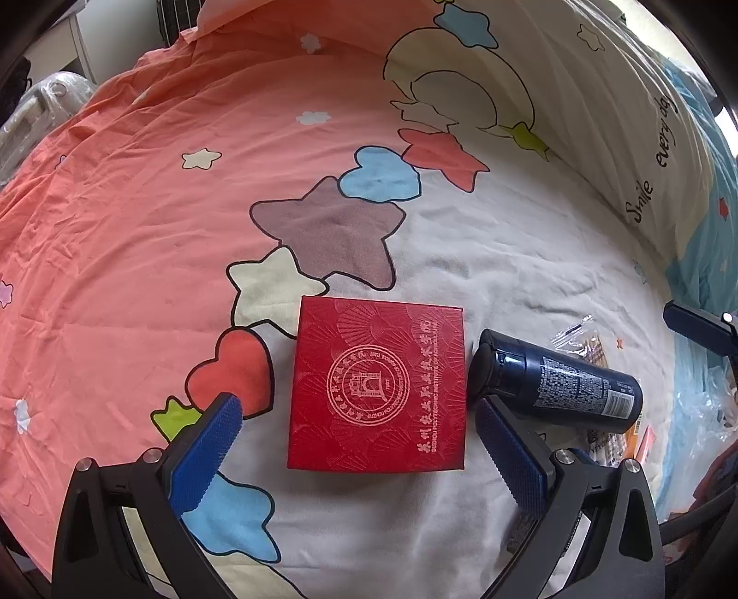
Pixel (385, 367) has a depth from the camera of 4 in.
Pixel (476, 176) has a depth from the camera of 8 in.
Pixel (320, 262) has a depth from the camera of 6 in.
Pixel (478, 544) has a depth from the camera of 4 in.
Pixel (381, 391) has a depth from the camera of 4 in.
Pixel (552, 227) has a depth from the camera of 8 in.
